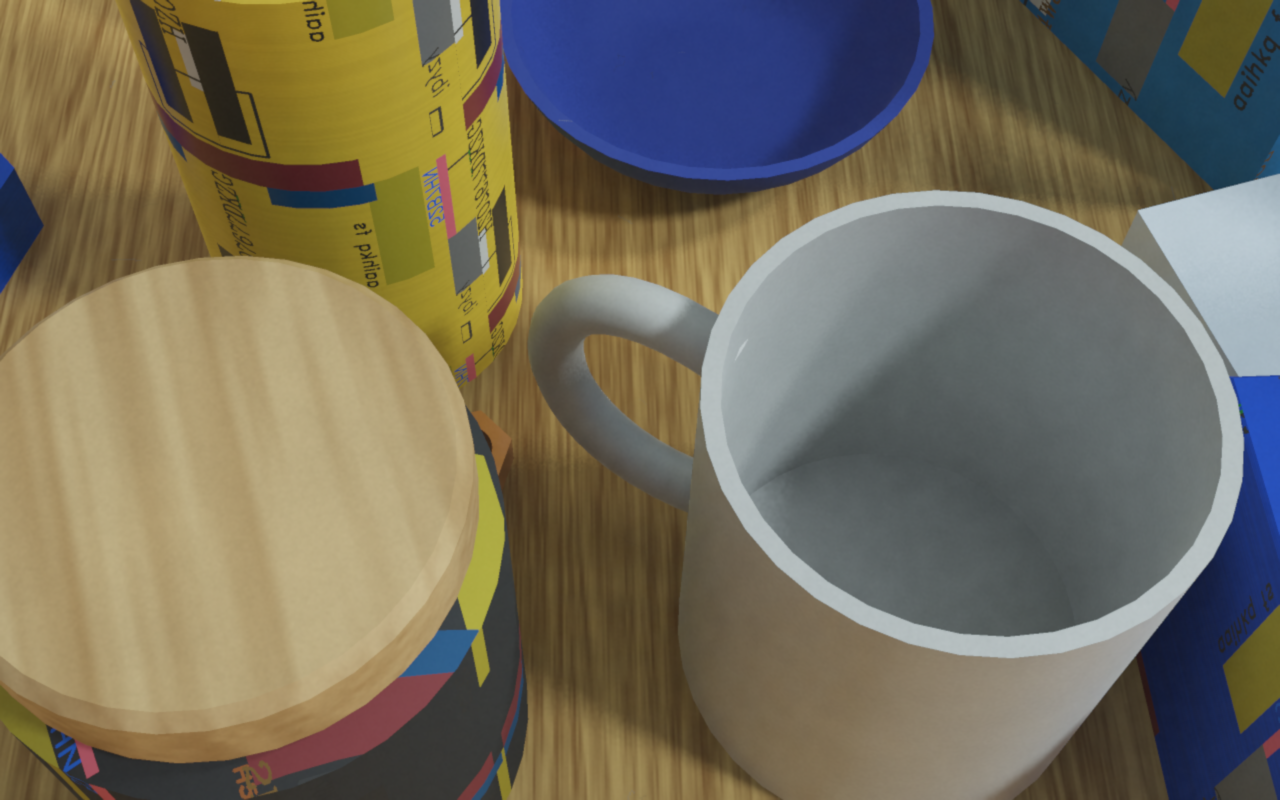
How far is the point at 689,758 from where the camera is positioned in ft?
0.935

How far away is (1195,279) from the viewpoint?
28.3cm

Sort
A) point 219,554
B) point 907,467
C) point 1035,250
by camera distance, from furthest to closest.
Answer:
point 907,467 → point 1035,250 → point 219,554

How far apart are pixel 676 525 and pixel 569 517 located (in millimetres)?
22

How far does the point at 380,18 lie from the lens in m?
0.226

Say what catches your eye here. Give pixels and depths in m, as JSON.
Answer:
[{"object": "mug", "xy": [917, 485], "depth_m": 0.311}]

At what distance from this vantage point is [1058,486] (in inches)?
11.38

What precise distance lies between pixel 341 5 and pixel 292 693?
0.322 ft

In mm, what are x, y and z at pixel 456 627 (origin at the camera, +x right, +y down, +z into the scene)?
(-25, 31, 208)

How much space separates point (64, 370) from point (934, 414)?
16.2 cm

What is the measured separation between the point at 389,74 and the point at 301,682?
3.85 inches

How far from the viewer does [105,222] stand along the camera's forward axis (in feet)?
1.136

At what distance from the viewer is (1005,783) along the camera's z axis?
0.864 ft

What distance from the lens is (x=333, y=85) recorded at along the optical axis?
0.233 meters

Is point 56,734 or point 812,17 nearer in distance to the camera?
point 56,734

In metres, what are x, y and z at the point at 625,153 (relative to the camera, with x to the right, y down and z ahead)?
(-0.003, -0.051, 0.321)

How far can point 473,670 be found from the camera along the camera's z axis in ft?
0.709

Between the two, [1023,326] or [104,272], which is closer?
[1023,326]
